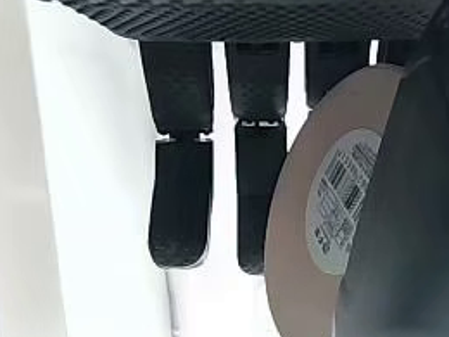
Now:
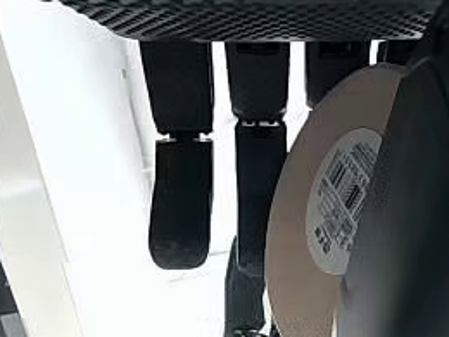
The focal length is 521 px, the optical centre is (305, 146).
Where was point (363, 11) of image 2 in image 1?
on the gripper
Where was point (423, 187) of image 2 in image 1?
on the gripper
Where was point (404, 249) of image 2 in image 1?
on the gripper
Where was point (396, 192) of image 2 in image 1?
on the gripper
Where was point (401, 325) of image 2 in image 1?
on the gripper
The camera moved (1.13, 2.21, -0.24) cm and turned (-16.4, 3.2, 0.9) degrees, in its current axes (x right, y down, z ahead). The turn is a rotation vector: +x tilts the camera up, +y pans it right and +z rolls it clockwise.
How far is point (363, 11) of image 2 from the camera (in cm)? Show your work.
Match in image 1: it moves with the camera, so can't triangulate
Depth ~ 8.5 cm
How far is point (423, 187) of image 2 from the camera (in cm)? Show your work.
Match in image 1: it moves with the camera, so can't triangulate
Depth ~ 6.4 cm
